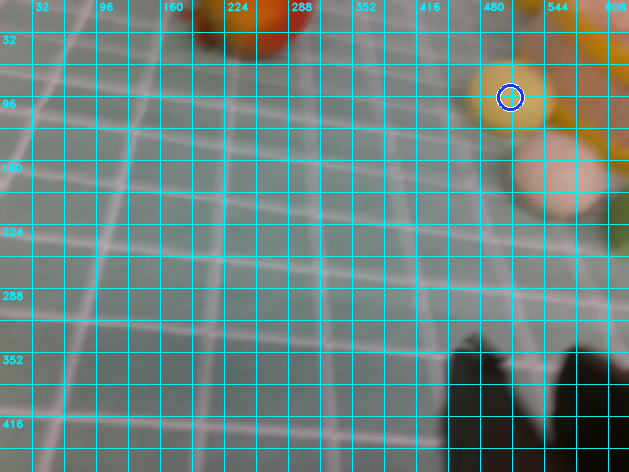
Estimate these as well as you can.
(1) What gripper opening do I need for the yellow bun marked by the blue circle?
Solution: 0.054m
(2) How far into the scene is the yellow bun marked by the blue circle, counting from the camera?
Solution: 0.367m
